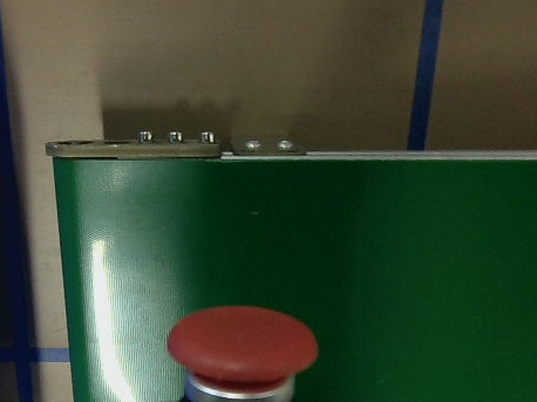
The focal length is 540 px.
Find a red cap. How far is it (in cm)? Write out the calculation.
Location: (250, 346)
Edges: (170, 334), (316, 357)
Apparent size = √((316 - 170)² + (357 - 334)²) = 148 px
Real size ≈ 3.9 cm
Depth = focal length · real size / apparent size = 540 · 3.9 / 148 = 14.2 cm
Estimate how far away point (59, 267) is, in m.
0.339
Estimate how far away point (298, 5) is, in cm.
29.2
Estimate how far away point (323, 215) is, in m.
0.255
